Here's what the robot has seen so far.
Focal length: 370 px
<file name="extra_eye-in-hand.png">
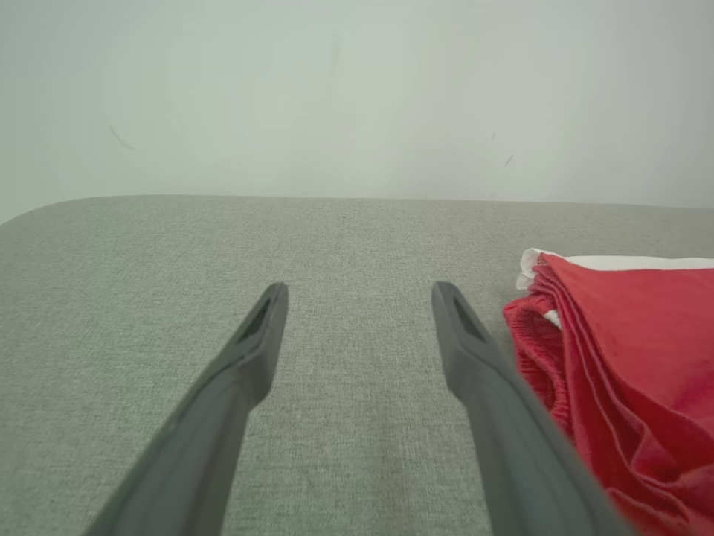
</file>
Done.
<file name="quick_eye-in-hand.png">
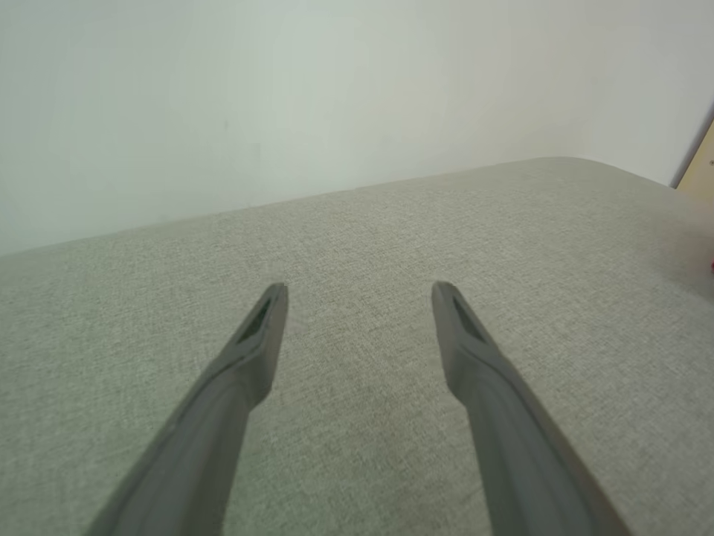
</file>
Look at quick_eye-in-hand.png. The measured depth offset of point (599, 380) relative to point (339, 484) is 4.8 cm.
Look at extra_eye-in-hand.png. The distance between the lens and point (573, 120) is 49.1 cm.
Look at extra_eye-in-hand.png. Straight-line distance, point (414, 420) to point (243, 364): 11.8 cm.
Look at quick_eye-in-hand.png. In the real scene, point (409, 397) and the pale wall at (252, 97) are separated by 35.2 cm, point to point.
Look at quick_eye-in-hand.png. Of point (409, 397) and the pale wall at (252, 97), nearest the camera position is point (409, 397).
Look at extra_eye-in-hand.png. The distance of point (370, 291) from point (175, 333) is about 12.2 cm.
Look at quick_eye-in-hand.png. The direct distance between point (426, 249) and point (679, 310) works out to 15.9 cm.
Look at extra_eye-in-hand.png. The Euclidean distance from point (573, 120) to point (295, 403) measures 52.6 cm.
